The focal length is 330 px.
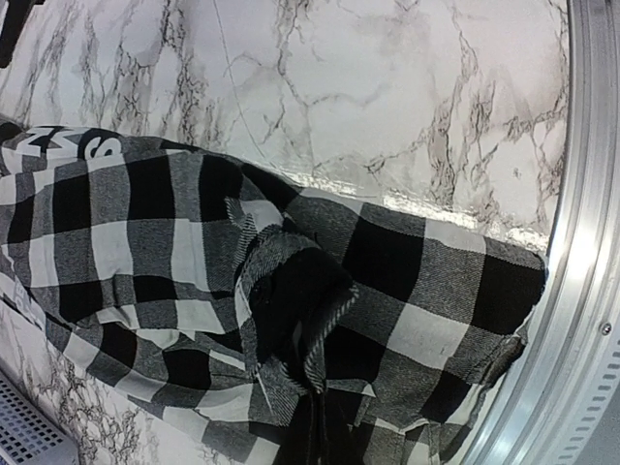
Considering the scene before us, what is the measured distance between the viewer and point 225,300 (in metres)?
0.182

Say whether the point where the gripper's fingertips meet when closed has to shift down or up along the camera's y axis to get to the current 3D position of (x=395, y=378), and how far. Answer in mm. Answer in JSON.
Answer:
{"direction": "down", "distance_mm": 31}

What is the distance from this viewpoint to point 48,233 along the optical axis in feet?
0.648

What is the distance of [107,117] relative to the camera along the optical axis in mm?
225

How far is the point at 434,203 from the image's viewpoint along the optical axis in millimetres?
193

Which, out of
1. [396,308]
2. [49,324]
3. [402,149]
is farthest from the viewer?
[49,324]

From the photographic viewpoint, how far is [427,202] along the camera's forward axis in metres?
0.194

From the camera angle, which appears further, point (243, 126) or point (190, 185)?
point (243, 126)

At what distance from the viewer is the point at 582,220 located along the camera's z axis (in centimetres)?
17.7

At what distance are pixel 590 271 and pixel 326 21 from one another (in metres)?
0.258

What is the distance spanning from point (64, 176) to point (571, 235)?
1.223 ft

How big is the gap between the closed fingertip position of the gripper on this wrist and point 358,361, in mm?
97

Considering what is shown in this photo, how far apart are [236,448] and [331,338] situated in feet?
0.414

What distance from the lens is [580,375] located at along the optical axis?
0.186m

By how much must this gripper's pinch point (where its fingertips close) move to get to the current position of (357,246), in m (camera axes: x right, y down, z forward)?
(0.021, -0.049, 0.076)

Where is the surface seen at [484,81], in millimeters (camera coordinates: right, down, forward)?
(110, -103, 178)

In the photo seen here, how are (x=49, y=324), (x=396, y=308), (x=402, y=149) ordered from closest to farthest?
(x=396, y=308)
(x=402, y=149)
(x=49, y=324)

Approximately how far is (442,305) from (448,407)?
67mm

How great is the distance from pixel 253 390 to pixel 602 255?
0.268 metres

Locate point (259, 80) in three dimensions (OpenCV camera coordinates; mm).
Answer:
(-39, -107, 202)

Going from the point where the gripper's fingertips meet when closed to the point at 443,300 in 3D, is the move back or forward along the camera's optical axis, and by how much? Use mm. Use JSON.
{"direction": "forward", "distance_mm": 68}

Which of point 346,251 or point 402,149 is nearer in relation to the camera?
point 346,251

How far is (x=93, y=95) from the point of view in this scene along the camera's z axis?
226 mm

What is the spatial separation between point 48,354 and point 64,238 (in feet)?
0.622

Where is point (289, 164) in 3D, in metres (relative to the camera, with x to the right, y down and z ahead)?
(-0.017, -0.048, 0.205)

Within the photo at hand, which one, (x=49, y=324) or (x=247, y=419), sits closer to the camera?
(x=247, y=419)

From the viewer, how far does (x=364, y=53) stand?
0.620 feet
